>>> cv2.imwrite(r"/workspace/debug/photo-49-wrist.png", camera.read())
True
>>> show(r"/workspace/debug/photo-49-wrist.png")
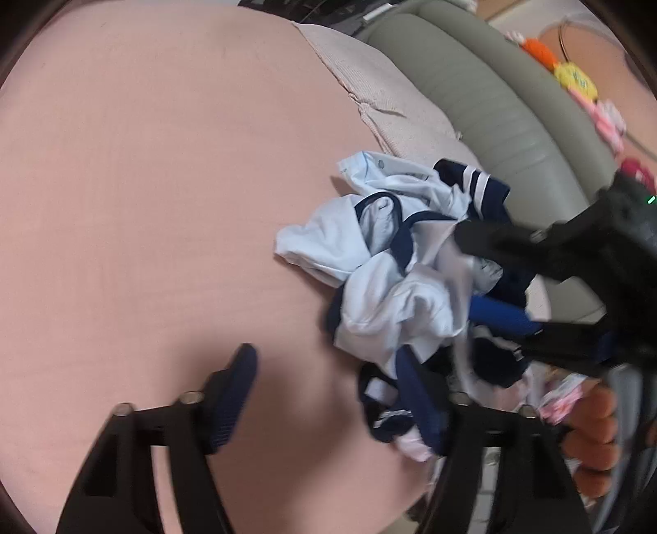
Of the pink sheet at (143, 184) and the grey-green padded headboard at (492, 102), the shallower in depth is the pink sheet.
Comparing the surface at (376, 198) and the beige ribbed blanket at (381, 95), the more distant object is the beige ribbed blanket at (381, 95).
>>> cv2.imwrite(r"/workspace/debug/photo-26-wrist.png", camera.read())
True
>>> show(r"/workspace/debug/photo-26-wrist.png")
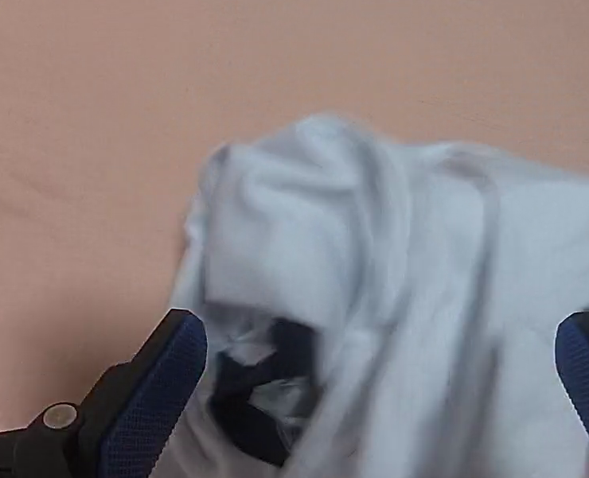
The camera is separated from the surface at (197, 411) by 0.182m.
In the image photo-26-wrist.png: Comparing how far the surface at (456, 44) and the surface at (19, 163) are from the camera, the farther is the surface at (456, 44).
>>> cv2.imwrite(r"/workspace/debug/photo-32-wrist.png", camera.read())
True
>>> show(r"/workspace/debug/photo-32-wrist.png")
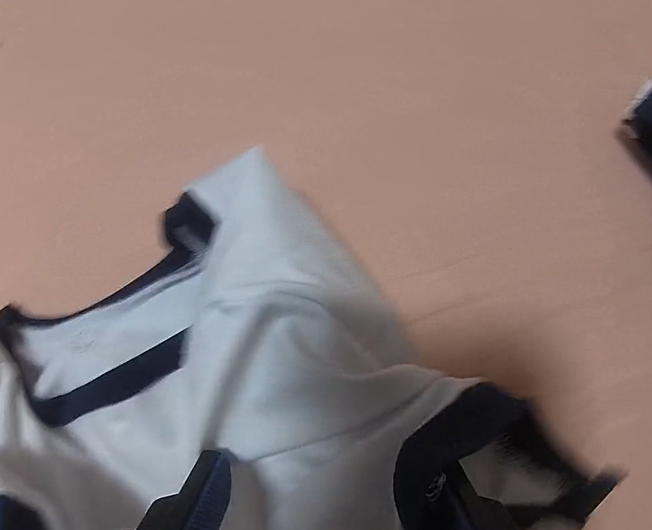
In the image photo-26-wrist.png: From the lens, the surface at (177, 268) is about 0.204m away.
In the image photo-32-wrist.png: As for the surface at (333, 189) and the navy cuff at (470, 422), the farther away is the surface at (333, 189).
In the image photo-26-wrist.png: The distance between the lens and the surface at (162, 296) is 0.200m.
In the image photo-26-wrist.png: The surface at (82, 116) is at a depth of 0.197m.
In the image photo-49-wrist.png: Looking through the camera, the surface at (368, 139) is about 0.437m away.
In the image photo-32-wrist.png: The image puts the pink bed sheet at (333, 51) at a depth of 0.240m.
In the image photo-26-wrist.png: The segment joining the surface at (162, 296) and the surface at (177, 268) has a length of 0.013m.
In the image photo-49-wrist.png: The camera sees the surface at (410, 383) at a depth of 0.091m.
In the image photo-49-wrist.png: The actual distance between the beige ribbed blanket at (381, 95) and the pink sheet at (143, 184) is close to 0.599m.
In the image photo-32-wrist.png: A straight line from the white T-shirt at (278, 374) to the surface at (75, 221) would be 0.163m long.
